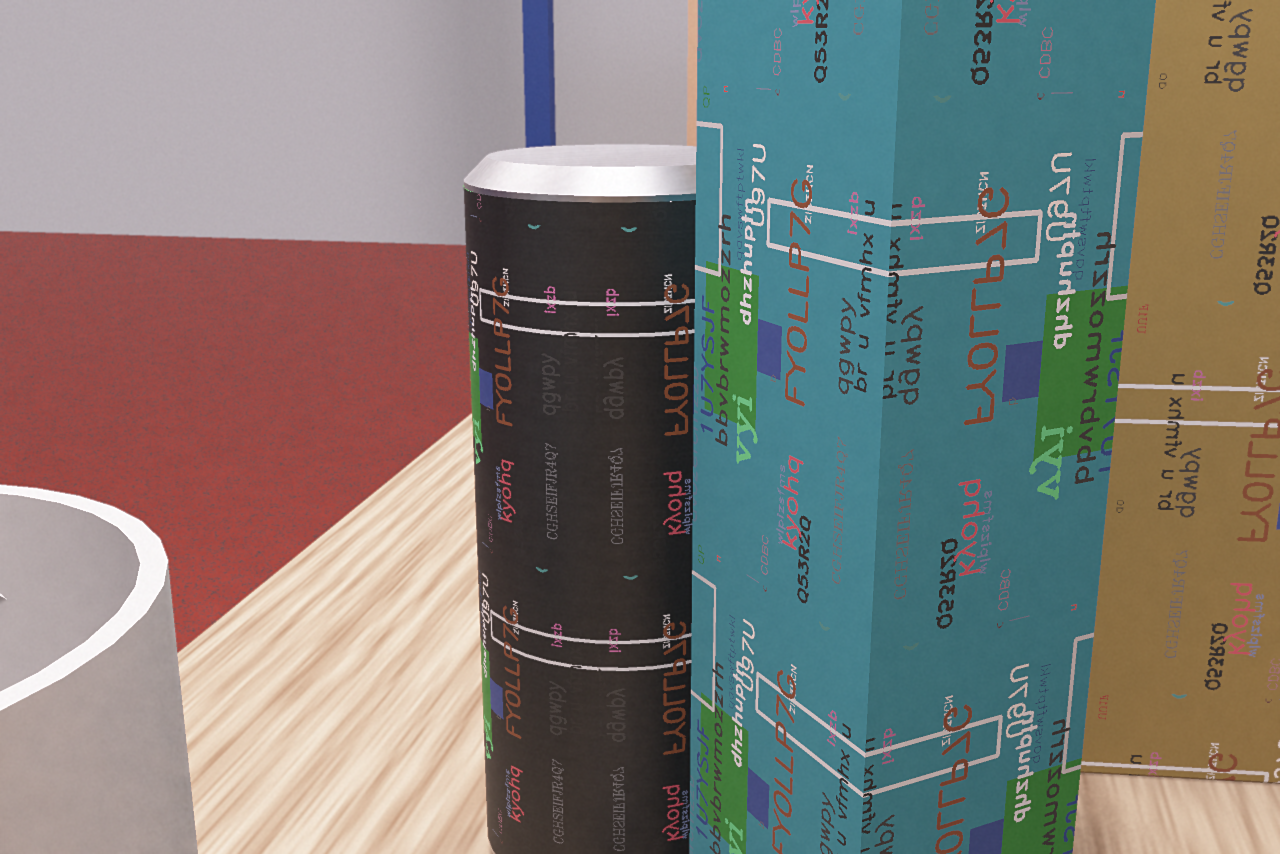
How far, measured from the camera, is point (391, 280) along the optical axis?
4.38 m

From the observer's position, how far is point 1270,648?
0.28m

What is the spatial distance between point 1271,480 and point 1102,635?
46mm

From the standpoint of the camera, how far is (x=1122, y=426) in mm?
274

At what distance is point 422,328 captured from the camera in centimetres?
366.7

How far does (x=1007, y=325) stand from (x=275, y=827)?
7.31 inches

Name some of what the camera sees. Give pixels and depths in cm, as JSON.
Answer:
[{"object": "can", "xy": [584, 492], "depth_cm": 22.3}]

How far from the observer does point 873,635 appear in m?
0.17

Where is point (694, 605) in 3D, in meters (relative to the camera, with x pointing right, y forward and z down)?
(0.008, 0.213, 0.028)

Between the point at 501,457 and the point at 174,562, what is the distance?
1944mm

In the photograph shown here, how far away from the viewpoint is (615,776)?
0.24 m

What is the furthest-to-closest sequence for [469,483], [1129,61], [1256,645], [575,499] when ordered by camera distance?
[469,483], [1256,645], [575,499], [1129,61]

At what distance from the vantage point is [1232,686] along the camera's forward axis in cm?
28.6

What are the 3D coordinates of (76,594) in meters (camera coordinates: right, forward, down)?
(-0.075, 0.181, 0.022)

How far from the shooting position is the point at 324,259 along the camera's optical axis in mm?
4795

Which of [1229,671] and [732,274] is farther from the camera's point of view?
[1229,671]

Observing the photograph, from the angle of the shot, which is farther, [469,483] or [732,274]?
[469,483]

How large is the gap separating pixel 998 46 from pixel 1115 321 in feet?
0.14
